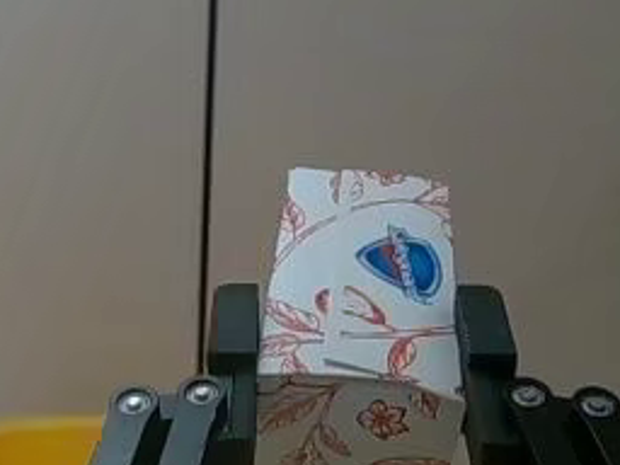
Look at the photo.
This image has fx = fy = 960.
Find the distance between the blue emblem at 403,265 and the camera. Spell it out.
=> Eighteen centimetres
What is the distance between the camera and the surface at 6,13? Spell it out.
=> Forty centimetres
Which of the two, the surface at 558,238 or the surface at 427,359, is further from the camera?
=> The surface at 558,238
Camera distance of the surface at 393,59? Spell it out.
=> Forty-three centimetres
